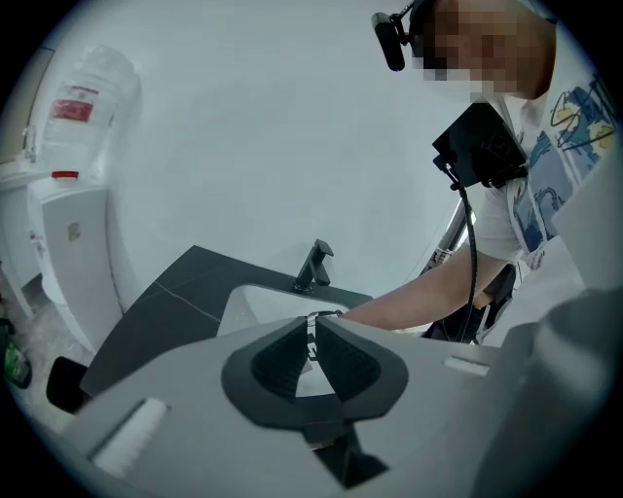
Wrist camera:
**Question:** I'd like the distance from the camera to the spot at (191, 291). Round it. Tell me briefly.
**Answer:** The spot at (191, 291) sits 0.29 metres from the camera.

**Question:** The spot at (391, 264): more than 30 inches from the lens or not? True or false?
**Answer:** False.

